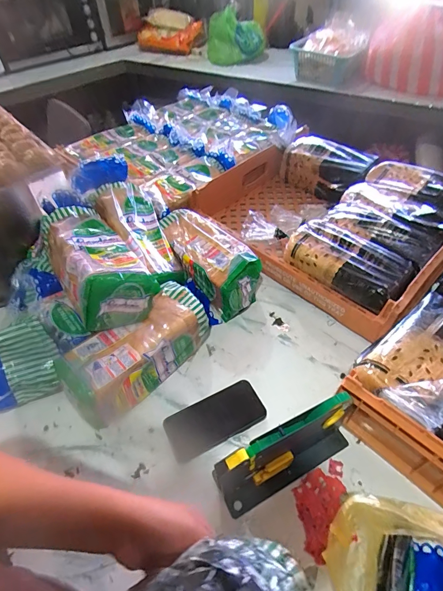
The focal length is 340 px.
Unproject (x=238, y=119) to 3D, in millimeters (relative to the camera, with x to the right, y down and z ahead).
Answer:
(60, -603, 1164)

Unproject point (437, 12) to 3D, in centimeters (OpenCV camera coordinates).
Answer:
(87.6, -114.8, 137.8)

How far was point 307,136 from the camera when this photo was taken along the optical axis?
1.07 meters

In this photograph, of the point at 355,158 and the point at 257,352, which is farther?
the point at 355,158

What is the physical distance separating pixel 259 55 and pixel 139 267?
2224mm

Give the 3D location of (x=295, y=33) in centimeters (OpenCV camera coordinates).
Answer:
(46.5, -164.6, 213.9)

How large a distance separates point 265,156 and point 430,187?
0.43 meters

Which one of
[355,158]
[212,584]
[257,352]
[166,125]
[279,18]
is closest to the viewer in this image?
[212,584]

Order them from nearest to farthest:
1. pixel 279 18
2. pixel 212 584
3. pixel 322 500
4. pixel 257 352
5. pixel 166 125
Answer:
1. pixel 212 584
2. pixel 322 500
3. pixel 257 352
4. pixel 166 125
5. pixel 279 18

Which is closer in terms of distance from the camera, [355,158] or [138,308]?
[138,308]

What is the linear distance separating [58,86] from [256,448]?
7.873 ft

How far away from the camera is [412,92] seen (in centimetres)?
159.7

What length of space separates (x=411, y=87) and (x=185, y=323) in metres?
1.71

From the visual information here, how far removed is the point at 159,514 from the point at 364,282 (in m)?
0.51

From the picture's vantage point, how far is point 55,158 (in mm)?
608

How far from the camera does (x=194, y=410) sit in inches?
23.44

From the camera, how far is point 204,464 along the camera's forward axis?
54.8cm

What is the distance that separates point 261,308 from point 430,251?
0.36 metres

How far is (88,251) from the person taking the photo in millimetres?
615

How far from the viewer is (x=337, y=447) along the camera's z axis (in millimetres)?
553

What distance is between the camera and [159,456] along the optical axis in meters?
0.55

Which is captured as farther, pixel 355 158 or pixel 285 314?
pixel 355 158

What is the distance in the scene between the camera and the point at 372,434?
555 millimetres
